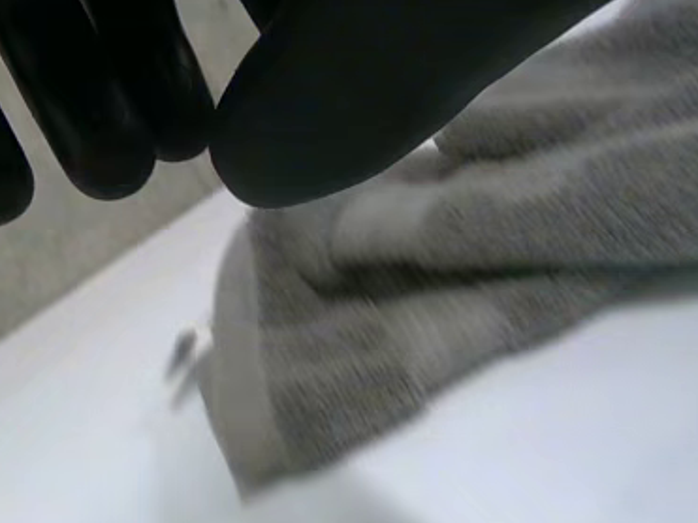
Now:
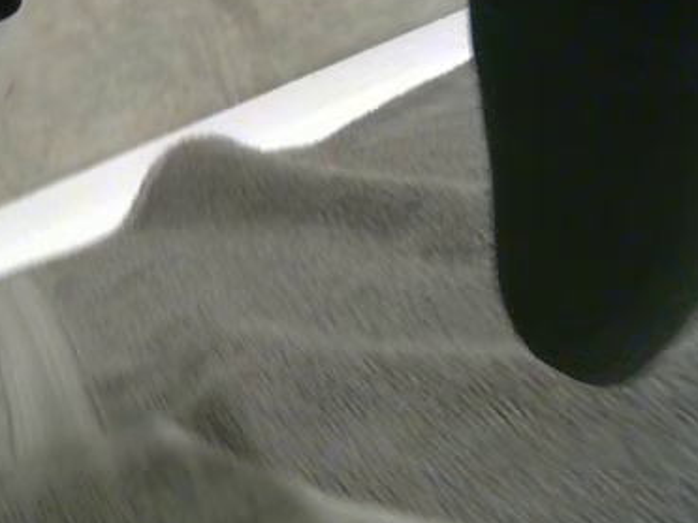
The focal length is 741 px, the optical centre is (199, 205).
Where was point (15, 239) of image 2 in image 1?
out of view
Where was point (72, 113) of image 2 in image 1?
[44, 236]
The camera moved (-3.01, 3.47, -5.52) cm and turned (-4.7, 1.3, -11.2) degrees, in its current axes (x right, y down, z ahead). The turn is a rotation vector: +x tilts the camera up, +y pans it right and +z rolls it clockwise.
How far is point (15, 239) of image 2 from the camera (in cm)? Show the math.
Match in image 1: out of view, so can't triangulate
Depth ≈ 60.2 cm
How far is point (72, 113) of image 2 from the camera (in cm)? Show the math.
Match in image 1: (44, 236)
Lens distortion: small
With the camera's turn undone = (44, 236) rotated by (4.7, -1.3, 11.2) degrees = (29, 143)
Parallax in x = 29 - 72 = -43 px
Pixels from centre = 29 - 199 = -170 px
Depth = (focal length · move right - pixels from centre · move ahead) / parallax = (741 · (-3.01) - (-170) · (-5.52)) / (-43) = (-2230.41 - 938.4) / (-43) = -3168.81 / (-43) = 73.7 cm
